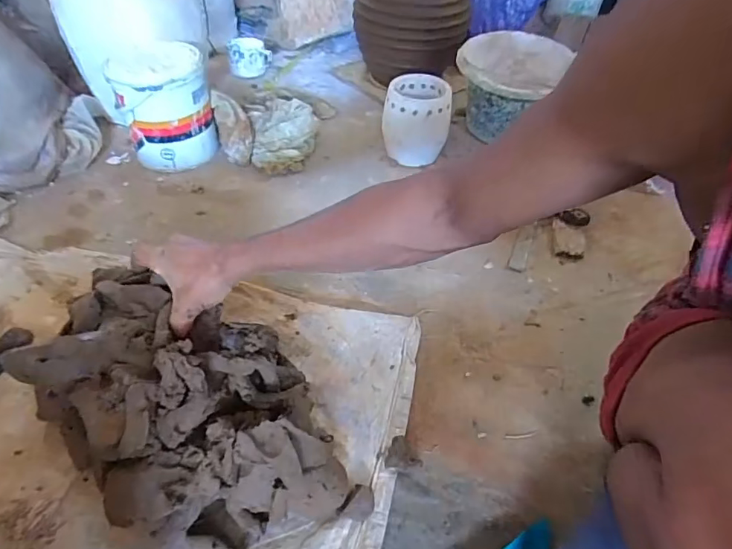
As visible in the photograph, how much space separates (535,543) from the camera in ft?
1.65

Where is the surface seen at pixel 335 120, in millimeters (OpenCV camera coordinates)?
(-69, -355, 1104)

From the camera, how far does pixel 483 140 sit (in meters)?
1.06

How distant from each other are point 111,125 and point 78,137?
0.439 ft

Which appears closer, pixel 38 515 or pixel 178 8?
pixel 38 515

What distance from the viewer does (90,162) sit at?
977 mm

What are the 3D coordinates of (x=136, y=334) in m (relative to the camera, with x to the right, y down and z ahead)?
(-0.236, 0.062, 0.492)

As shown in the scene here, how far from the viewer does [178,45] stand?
36.13 inches

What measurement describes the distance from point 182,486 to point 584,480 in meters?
0.44

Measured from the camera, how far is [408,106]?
904mm

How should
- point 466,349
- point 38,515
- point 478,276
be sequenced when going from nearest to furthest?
1. point 38,515
2. point 466,349
3. point 478,276

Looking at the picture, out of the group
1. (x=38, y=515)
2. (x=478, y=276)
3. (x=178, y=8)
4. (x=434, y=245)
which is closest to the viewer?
(x=434, y=245)

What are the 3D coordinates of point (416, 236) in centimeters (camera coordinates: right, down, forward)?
(4.6, -3.5, 43.5)

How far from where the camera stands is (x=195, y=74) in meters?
0.88

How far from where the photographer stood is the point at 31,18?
104.8 centimetres

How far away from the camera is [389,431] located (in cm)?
59.5

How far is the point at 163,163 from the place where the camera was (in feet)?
3.13

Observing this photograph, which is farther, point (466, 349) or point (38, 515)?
point (466, 349)

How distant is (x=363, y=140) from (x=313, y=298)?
45.2 centimetres

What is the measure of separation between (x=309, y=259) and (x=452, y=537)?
1.104ft

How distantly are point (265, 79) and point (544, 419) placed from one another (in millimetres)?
1070

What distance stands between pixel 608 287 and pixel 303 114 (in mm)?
675

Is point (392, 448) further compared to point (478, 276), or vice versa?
point (478, 276)
